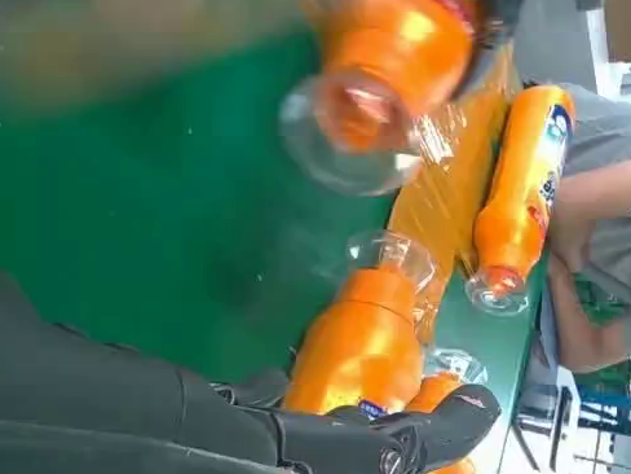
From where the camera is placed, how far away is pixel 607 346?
954 millimetres

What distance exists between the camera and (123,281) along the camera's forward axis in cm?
26.0

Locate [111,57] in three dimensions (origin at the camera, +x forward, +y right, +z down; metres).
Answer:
(0.256, -0.089, -0.078)

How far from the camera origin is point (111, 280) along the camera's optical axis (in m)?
0.255

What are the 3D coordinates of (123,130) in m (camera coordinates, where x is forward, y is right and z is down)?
(0.261, -0.086, -0.048)

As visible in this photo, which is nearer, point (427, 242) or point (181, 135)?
point (181, 135)

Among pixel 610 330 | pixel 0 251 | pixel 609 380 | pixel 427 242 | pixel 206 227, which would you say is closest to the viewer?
pixel 0 251

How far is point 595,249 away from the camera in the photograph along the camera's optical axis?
2.804 feet

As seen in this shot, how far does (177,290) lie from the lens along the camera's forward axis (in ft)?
0.931

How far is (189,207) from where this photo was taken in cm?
29.0

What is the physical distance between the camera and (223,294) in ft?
1.016

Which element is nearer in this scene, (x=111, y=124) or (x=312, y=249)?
(x=111, y=124)

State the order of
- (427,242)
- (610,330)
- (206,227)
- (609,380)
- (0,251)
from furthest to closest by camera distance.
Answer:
(609,380) → (610,330) → (427,242) → (206,227) → (0,251)

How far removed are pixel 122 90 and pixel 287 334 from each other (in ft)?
0.564

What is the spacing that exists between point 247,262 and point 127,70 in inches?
4.66

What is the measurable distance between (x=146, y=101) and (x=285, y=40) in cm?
11.5

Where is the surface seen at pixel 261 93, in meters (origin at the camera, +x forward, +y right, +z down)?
(0.333, -0.030, -0.083)

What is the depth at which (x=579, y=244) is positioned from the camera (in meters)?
0.869

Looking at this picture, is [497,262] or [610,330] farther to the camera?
[610,330]

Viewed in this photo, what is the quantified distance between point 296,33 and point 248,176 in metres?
0.103

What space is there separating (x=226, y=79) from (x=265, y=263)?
0.106 metres

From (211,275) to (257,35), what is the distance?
141mm

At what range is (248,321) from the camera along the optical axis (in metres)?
0.326
